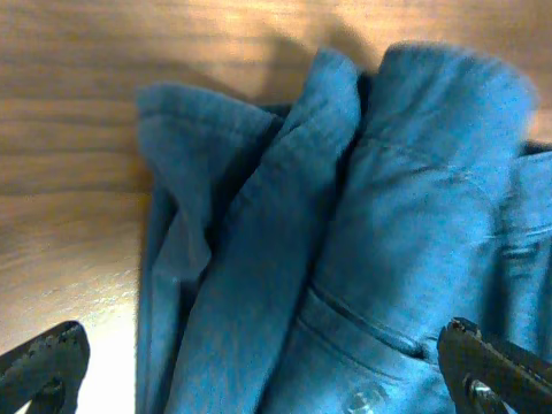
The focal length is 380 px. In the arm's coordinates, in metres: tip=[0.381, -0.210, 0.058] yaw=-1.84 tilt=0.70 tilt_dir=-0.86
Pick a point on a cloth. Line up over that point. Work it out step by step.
Cloth: at (360, 216)
Going straight down, the gripper lands at: (210, 311)
Offset right in the picture ≈ 0.049 m
Offset up in the picture ≈ 0.035 m
Picture right, in the arm's axes = (cos(yaw), sin(yaw)) = (cos(-1.84), sin(-1.84)) = (-0.266, -0.964)
Picture up, in the arm's axes = (-sin(yaw), cos(yaw)) = (0.964, -0.266)
Move = offset right · picture right + offset up · picture up = 0.049 · (-0.266, -0.964) + 0.035 · (0.964, -0.266) = (0.021, -0.057) m
New position = tip + move = (0.381, -0.210) + (0.021, -0.057) = (0.402, -0.267) m
Length of the move = √(0.021² + (-0.057)²) = 0.061 m
Lined up before the move (within 0.02 m)? 0.061 ≥ 0.02, so no
